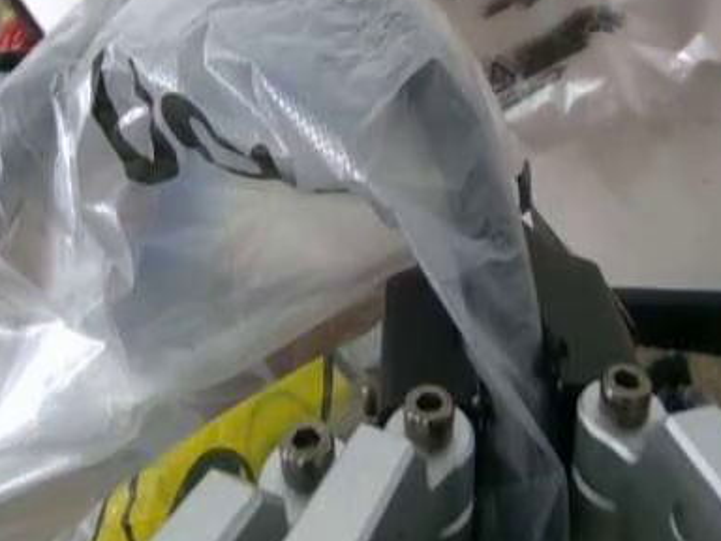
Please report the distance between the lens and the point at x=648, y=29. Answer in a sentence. Relative to the camera, the point at x=648, y=29 sits at a depth of 0.338 m.
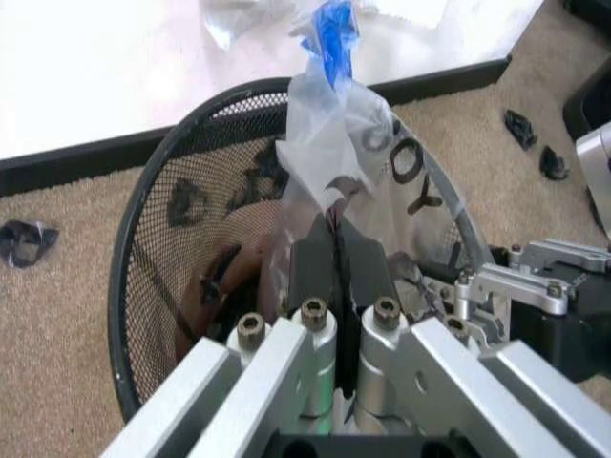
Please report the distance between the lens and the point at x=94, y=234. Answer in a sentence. Relative to the camera, the point at x=94, y=234 sits at a depth of 0.425 m.
